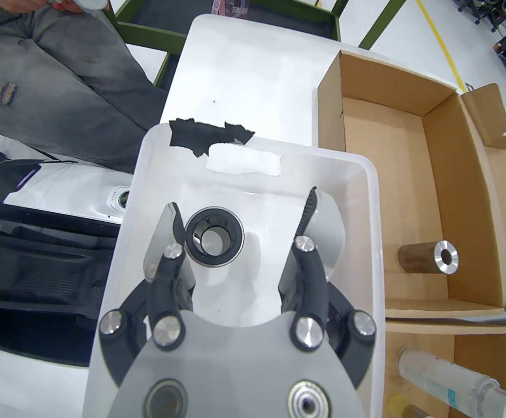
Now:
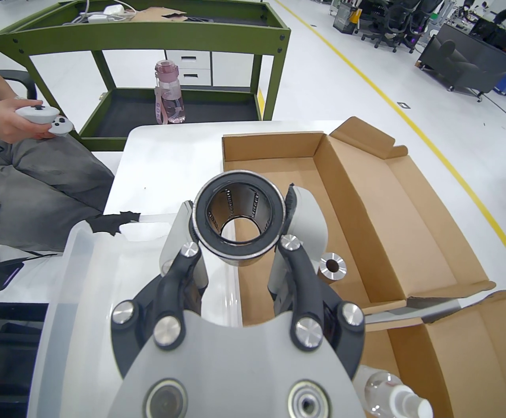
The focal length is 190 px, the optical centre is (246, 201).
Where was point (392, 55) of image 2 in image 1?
[474, 26]
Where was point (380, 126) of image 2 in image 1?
hidden
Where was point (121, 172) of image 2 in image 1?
[182, 72]
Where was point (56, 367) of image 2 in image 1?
hidden
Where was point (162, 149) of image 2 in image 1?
[236, 52]
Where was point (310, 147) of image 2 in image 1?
[429, 104]
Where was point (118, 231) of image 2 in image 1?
[206, 151]
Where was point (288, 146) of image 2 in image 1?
[405, 94]
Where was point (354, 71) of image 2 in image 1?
[431, 29]
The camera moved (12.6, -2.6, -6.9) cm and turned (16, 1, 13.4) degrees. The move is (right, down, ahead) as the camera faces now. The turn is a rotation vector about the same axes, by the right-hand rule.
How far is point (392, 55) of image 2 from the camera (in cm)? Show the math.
Same point in image 1: (474, 26)
Lens distortion: too large to triangulate
Depth by eye ~ 267.3 cm
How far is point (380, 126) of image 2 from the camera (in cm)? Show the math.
Same point in image 1: hidden, so can't triangulate
Depth by eye ~ 153.0 cm
